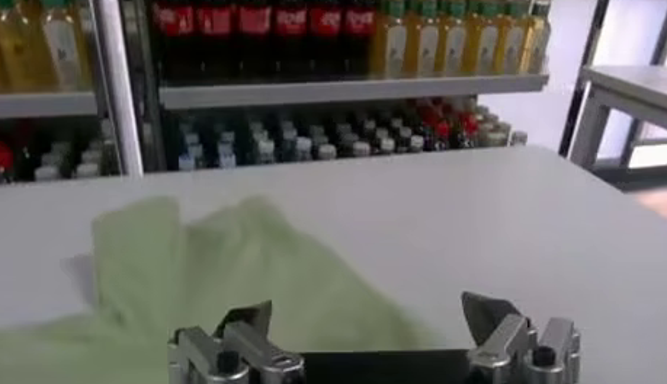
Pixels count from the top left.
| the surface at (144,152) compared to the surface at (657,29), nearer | The surface at (144,152). |
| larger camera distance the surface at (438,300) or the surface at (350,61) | The surface at (350,61). |
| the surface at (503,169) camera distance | 0.491 m. |
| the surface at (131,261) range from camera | 0.315 m. |
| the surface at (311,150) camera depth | 1.091 m. |
